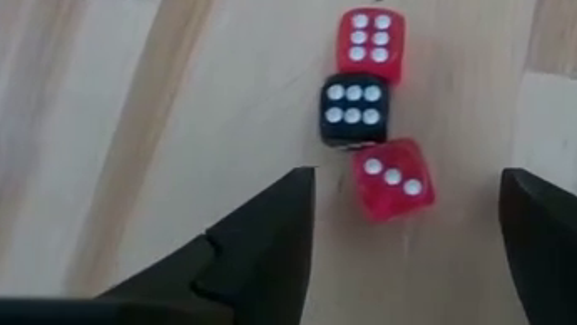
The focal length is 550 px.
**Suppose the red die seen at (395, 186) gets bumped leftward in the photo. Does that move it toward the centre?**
yes

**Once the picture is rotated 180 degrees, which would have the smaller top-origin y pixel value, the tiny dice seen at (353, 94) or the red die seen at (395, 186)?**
the red die

